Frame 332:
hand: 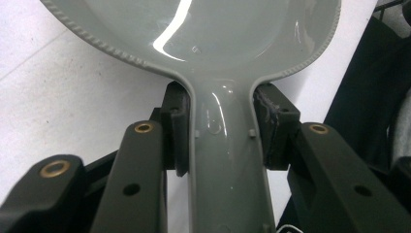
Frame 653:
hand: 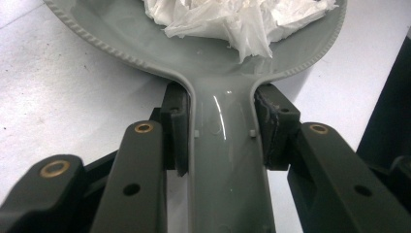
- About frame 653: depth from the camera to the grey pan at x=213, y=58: 118 mm.
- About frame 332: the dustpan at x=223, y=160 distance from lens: 87 mm.
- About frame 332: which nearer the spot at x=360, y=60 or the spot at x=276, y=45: The spot at x=276, y=45.
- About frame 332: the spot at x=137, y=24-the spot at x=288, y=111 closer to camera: The spot at x=288, y=111.
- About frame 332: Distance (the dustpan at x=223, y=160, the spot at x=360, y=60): 288 mm.
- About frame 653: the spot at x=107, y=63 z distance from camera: 112 mm.
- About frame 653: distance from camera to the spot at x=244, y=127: 90 mm.
